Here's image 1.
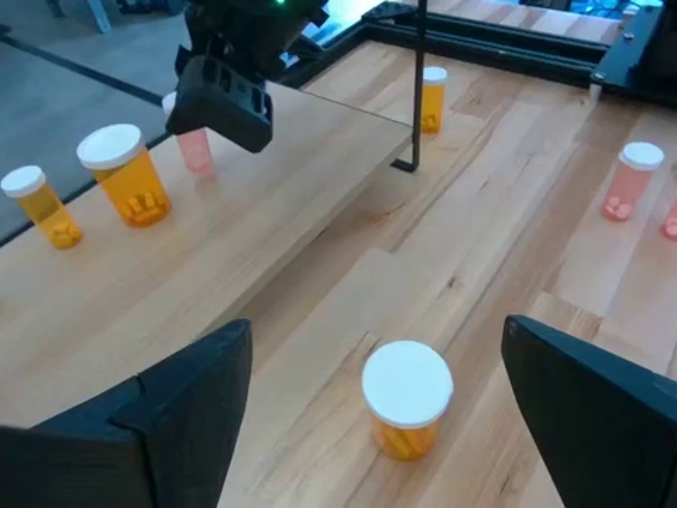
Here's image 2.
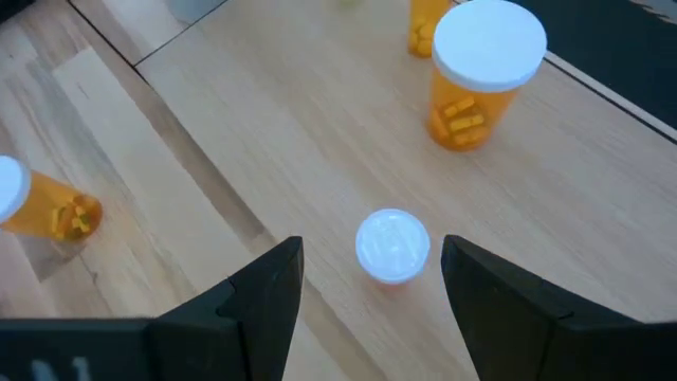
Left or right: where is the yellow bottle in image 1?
left

